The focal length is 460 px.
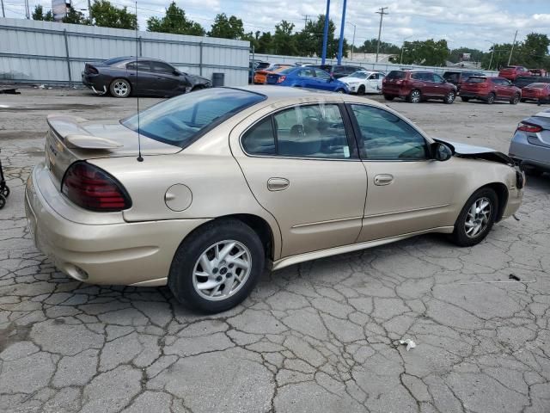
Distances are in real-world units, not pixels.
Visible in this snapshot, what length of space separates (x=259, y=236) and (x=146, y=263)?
87 centimetres

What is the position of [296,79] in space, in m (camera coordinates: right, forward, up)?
(0.92, 20.38, 5.57)

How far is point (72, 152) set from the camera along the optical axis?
112 inches

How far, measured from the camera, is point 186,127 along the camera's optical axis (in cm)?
335

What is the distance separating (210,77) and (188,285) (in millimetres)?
20989

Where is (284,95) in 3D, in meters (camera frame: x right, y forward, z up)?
(0.08, 3.61, 0.87)

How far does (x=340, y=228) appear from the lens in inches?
145

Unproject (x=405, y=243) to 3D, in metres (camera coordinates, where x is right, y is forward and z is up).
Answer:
(1.37, 4.88, -0.38)

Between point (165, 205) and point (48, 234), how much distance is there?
2.39 ft

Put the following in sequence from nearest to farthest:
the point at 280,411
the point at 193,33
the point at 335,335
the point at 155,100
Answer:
the point at 280,411 < the point at 335,335 < the point at 155,100 < the point at 193,33

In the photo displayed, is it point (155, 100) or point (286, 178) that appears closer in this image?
point (286, 178)

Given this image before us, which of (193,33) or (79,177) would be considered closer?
(79,177)

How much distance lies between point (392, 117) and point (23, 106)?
12.1m

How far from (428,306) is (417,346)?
0.59 m

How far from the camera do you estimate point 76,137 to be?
9.20 ft

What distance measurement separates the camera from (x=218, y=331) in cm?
306

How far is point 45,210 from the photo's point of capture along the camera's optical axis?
2891mm

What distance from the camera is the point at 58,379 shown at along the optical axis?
2.51 m

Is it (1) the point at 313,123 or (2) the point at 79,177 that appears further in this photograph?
(1) the point at 313,123

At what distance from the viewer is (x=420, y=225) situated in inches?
169

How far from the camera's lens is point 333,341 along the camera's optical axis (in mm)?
3059

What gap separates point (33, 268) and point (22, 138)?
568 centimetres

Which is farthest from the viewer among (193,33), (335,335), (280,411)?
(193,33)
